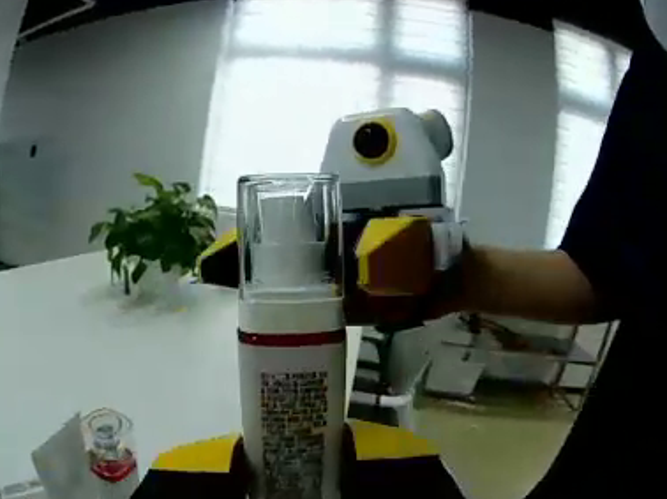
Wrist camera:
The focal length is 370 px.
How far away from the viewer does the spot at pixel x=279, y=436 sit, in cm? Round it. 9 centimetres
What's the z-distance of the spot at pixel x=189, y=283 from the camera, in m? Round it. 1.22 metres
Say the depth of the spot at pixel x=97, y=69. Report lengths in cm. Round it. 249 centimetres
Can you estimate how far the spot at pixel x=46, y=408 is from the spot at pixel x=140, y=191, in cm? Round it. 248 centimetres
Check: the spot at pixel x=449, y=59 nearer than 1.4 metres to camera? No
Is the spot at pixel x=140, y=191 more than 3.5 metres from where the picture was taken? No
